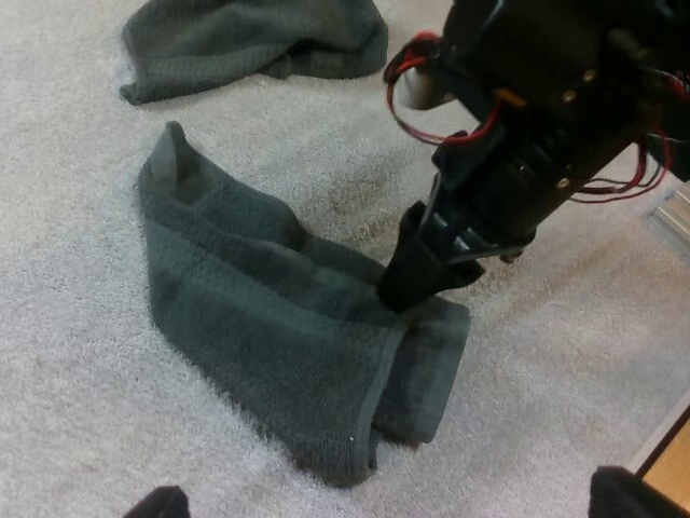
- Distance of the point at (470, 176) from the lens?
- 11.0 inches
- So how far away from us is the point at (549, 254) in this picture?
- 18.4 inches
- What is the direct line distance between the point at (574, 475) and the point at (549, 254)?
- 6.2 inches
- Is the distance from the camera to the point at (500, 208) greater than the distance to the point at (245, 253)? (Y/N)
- N
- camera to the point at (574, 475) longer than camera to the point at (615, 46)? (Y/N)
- Y
